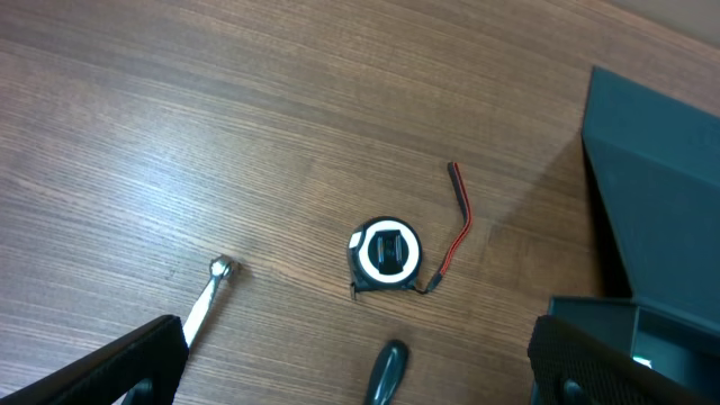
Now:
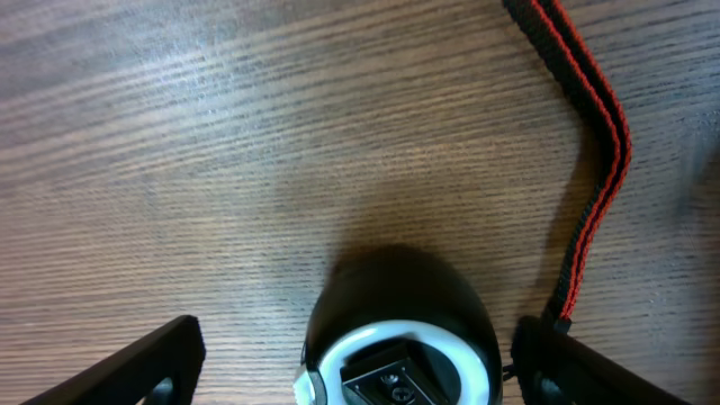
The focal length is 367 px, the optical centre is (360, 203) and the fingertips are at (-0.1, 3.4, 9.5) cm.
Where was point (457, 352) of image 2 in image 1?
[412, 239]
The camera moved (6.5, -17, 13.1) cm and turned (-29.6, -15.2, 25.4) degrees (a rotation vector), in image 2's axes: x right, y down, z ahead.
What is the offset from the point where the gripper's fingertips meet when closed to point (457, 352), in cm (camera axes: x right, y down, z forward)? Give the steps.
Match in image 1: (412, 239)
Lens distortion: small
Corrected for the turn = (412, 239) rotated by (29.6, 15.2, -25.4) degrees = (494, -18)
Shift in y = -18 - 352 = -370 px
Pixels from centre = -18 - 203 = -221 px
Depth = (focal length * move down - pixels from centre * move ahead) / shift = (367 * (-17) - (-221) * 13.1) / (-370) = (-6239 - (-2895.1)) / (-370) = -3343.9 / (-370) = 9.0 cm
Right of the camera = (x - centre x) * depth / focal length = (457 - 360) * 9.0 / 367 = 2.4 cm
Down from the camera = (y - centre y) * depth / focal length = (352 - 203) * 9.0 / 367 = 3.7 cm
From the fingertips = (right, down, depth) - fingertips = (2.4, 3.7, 9.0) - (-0.1, 3.4, 9.5) = (2.5, 0.3, -0.5) cm
If I closed now, would that point be between the fingertips? maybe
